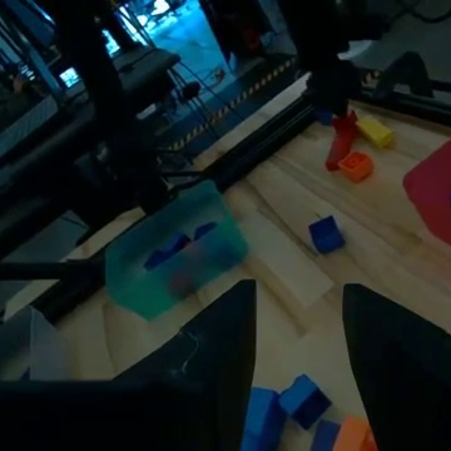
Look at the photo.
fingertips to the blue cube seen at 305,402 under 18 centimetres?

No

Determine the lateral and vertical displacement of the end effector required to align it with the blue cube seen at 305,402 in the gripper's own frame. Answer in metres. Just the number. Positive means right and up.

0.021, -0.189

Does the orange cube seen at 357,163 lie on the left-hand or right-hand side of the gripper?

right

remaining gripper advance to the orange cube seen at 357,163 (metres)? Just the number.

0.424

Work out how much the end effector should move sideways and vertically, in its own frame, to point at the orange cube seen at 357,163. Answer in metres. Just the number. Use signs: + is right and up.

0.108, -0.051

